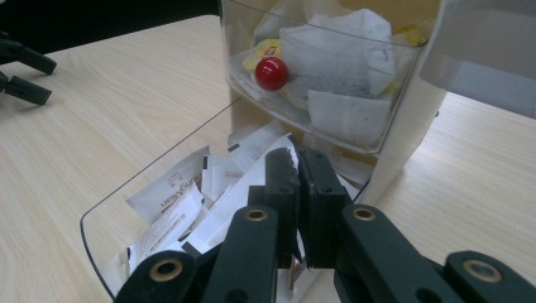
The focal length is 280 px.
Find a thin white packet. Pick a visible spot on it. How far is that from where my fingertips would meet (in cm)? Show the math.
Where the fingertips would meet: at (289, 167), depth ≈ 11.2 cm
Thin white packet: at (247, 152), depth ≈ 21.1 cm
Forward = object depth - fingertip depth = 21.1 - 11.2 = 9.9 cm
Right of the fingertips ≈ -2.4 cm
Down from the fingertips ≈ -0.6 cm
Distance = sqrt(forward^2 + right^2 + down^2) = sqrt(9.9^2 + (-2.4)^2 + (-0.6)^2) = 10.2 cm
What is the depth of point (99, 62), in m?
0.452
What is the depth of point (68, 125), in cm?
32.5
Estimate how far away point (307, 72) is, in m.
0.138
